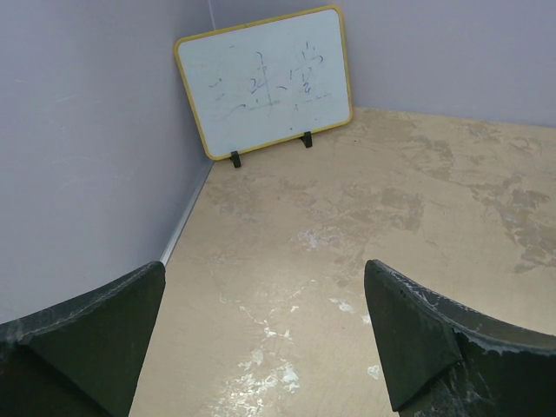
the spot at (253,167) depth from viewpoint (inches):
25.7
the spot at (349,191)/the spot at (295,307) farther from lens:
spot at (349,191)
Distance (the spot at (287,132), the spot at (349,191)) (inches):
6.6
